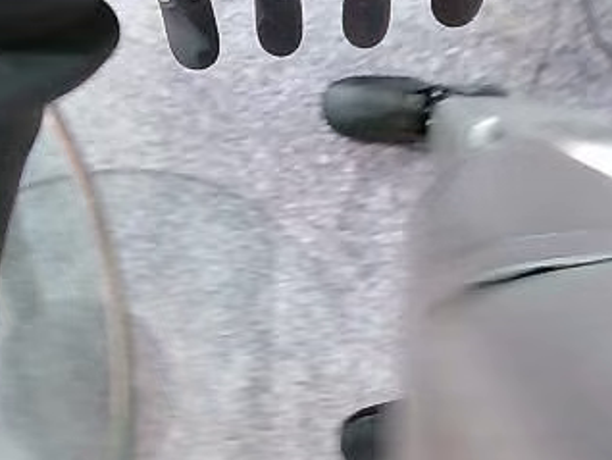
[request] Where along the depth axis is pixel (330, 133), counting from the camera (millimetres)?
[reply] 635 mm, roughly.
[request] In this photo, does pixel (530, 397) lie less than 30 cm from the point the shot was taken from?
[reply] yes
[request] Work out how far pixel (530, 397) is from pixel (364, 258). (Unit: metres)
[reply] About 0.513 m, straight-line.
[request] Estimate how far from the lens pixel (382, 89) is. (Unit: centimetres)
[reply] That's 59.3 cm.
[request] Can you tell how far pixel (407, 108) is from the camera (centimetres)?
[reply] Roughly 58.0 cm.
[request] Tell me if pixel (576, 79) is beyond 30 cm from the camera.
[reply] yes
